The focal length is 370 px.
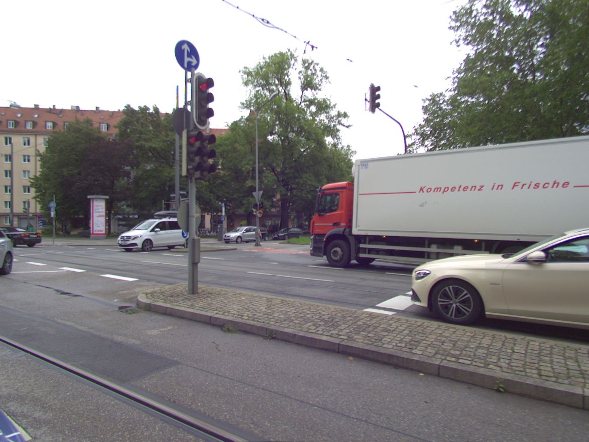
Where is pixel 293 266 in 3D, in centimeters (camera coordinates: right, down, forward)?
(-6, 157, 1303)

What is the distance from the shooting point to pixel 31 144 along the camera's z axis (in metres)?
63.9

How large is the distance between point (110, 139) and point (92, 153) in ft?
8.35

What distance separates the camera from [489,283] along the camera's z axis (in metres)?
5.26

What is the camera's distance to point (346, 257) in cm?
1314

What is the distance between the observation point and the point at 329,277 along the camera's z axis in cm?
1022

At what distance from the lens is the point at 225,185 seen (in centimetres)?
4851

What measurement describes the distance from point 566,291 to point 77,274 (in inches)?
455

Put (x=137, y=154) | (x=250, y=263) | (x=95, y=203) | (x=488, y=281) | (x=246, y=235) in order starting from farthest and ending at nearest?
(x=137, y=154) → (x=95, y=203) → (x=246, y=235) → (x=250, y=263) → (x=488, y=281)

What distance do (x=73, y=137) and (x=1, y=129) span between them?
3748 centimetres

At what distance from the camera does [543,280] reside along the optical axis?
4.94 metres

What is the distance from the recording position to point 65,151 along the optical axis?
4464 centimetres

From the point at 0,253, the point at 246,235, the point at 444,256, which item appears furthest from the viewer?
the point at 246,235

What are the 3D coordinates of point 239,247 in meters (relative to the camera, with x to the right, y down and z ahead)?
(-3.77, 1.73, 24.82)

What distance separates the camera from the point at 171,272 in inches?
432

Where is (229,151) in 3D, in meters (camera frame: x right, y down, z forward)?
(-8.75, -9.03, 48.98)

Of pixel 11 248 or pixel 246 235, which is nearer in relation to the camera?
pixel 11 248

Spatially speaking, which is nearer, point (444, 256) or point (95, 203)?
point (444, 256)

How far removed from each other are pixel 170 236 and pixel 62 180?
25.6m

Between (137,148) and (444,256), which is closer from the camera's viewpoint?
(444,256)

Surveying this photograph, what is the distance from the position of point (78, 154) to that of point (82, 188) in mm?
8692

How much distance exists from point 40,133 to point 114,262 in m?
66.0

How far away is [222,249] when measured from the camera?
2214 centimetres
